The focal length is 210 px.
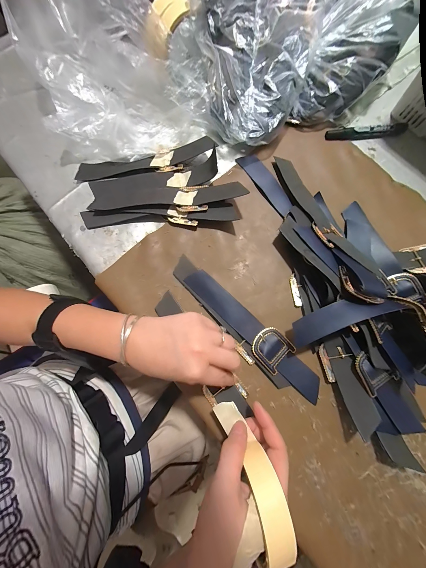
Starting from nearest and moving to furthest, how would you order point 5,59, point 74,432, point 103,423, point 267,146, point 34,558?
1. point 34,558
2. point 74,432
3. point 103,423
4. point 267,146
5. point 5,59

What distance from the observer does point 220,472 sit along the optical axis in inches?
7.41

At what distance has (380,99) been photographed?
1.189 ft

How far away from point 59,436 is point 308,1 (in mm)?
671

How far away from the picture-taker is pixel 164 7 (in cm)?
28.9

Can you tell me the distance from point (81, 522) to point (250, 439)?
213 millimetres

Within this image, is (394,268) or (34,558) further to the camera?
(394,268)

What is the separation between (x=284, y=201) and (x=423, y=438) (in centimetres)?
36.0

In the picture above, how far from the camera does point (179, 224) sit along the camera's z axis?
310 mm

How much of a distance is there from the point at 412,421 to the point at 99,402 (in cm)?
42.0

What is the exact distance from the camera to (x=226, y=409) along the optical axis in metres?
0.233

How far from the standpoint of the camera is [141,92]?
34.6 centimetres

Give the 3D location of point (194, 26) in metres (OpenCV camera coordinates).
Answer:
(-0.025, -0.349, 0.279)

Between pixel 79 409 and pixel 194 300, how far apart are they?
0.224 metres

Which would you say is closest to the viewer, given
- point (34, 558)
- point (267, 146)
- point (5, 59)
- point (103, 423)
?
point (34, 558)

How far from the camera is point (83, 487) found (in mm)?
245

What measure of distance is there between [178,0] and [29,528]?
0.620 meters

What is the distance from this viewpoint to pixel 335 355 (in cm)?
26.4

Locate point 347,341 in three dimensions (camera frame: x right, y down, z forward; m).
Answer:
(0.168, 0.071, 0.255)

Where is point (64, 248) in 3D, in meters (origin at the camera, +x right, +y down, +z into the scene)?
(-0.477, -0.113, 0.658)

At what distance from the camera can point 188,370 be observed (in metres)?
0.199

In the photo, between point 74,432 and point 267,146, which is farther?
point 267,146

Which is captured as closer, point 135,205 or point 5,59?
point 135,205
